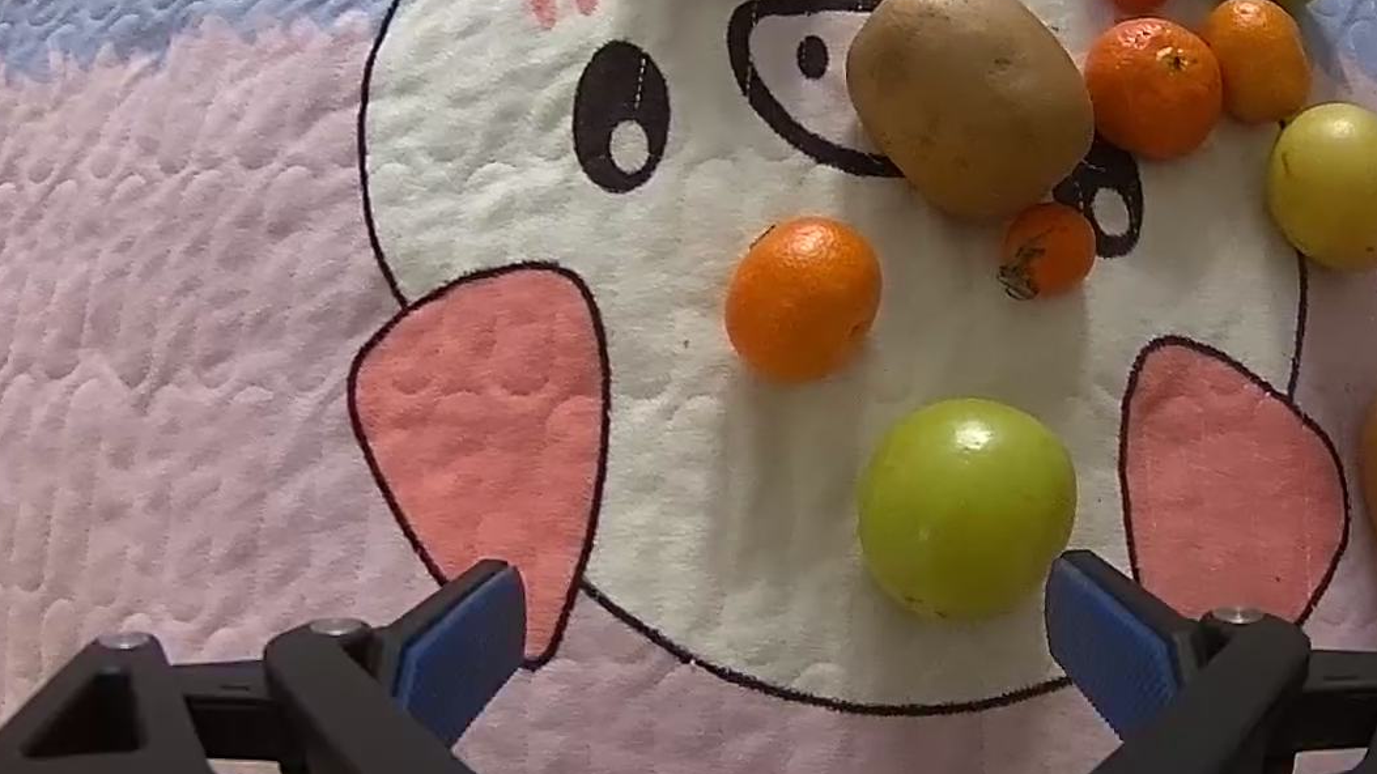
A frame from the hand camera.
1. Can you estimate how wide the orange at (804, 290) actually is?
3.4 centimetres
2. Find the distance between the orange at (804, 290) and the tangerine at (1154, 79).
11.6 centimetres
